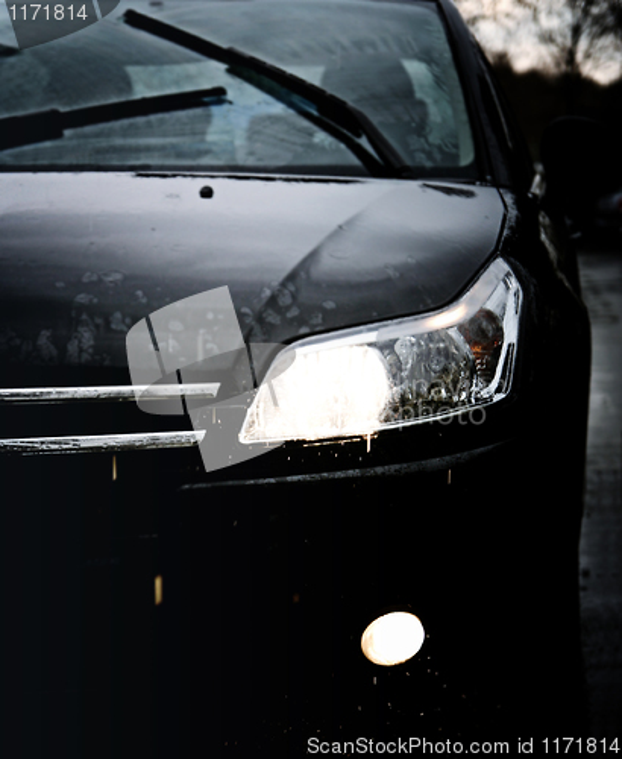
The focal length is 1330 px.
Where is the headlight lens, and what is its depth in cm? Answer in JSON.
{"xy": [395, 369], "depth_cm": 201.0}
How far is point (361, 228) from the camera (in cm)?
223.6
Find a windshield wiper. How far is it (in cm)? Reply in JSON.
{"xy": [293, 87], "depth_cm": 292.0}
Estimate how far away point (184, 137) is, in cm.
287.1
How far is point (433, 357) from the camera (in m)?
2.03
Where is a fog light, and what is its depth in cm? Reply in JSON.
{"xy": [393, 638], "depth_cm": 201.1}
